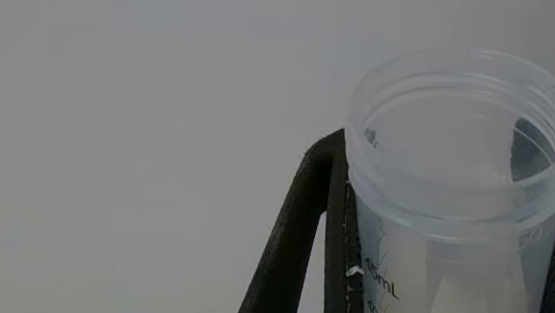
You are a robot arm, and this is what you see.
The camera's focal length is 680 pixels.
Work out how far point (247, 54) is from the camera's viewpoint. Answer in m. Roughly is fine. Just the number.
0.33

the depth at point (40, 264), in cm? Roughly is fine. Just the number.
40

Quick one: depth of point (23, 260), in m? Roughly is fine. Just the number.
0.40

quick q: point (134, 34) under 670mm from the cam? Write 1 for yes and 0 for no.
1

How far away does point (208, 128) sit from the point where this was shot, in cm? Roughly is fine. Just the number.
36

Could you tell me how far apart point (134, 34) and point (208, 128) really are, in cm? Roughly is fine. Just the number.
6

